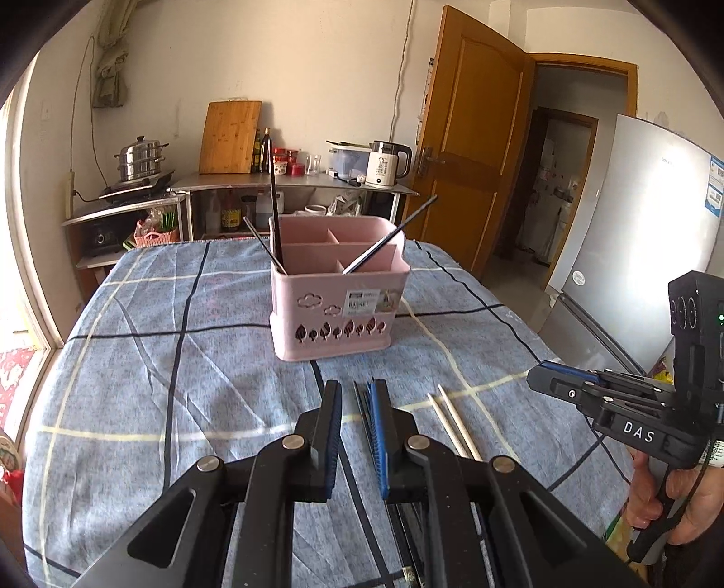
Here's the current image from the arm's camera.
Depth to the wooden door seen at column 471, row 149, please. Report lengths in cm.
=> 134.1
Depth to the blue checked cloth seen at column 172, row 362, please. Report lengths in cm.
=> 27.0
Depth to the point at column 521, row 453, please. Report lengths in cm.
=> 24.1
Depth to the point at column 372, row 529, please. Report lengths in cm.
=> 17.4
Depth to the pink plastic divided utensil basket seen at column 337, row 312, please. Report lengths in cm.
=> 30.2
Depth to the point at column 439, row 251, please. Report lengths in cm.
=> 67.5
